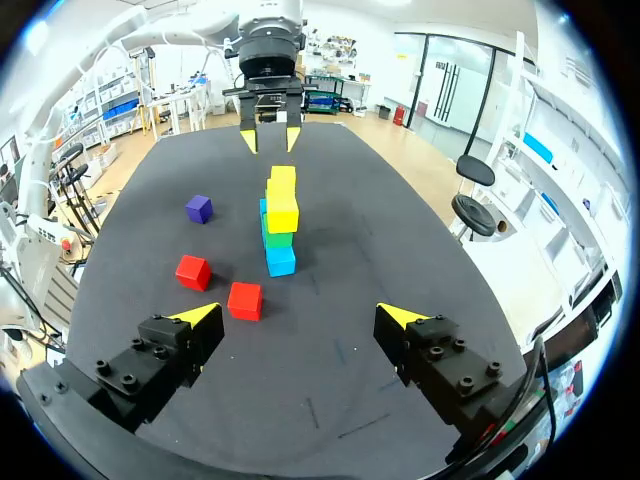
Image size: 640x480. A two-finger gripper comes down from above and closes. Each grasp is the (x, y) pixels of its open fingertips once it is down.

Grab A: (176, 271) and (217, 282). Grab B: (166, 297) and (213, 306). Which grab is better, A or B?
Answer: A

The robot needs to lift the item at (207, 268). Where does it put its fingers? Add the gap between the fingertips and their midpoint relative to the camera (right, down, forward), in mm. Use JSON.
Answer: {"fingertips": [[185, 304], [207, 253]], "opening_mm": 76, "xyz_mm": [-133, 54, 228]}

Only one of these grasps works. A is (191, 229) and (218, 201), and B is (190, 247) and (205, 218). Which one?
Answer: A

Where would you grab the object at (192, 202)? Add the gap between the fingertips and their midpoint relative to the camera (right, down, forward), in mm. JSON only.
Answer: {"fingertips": [[182, 210], [215, 223]], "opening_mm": 76, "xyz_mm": [-171, -26, 301]}

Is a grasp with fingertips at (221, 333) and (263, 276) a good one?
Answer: Yes

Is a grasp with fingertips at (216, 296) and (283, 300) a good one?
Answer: Yes

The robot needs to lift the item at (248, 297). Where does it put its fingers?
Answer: [[225, 302], [271, 308]]

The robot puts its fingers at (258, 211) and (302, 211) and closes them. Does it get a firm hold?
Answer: Yes

